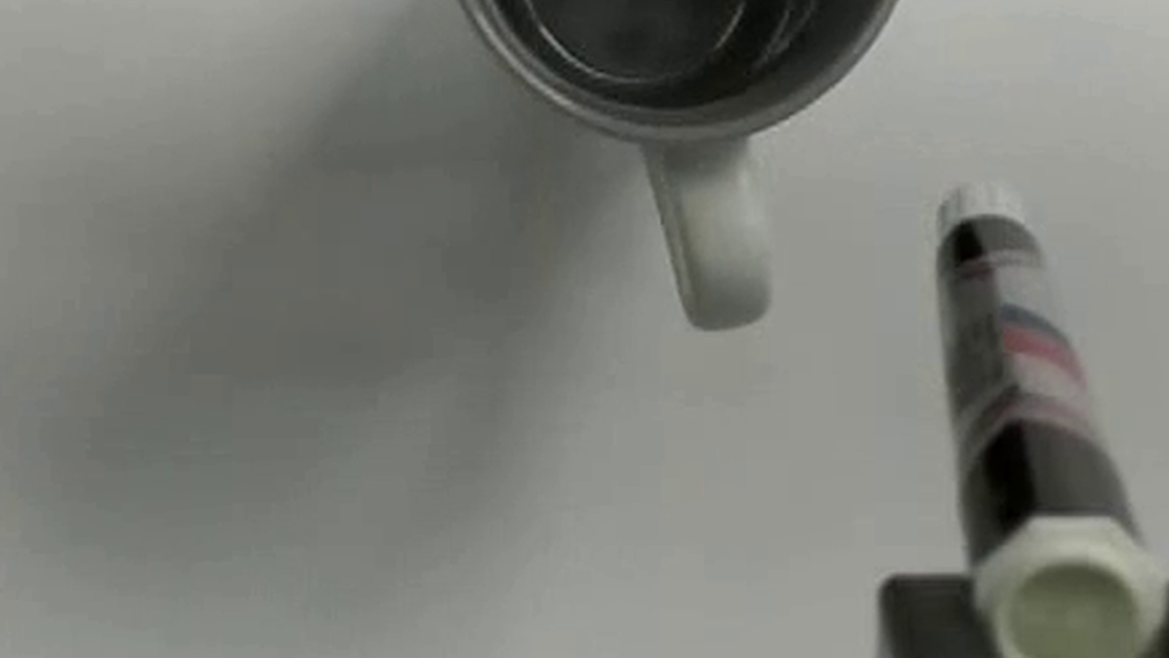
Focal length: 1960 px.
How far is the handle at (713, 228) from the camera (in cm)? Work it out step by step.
Real size: about 3.7 cm
Opposite edges: (693, 146), (738, 325)
Size in pixels = sqrt((738 - 693)^2 + (325 - 146)^2) = 185 px
Depth = focal length * real size / size in pixels = 1960 * 3.7 / 185 = 39.2 cm
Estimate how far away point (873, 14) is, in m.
0.346
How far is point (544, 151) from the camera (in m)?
0.470
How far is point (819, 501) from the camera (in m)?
0.491
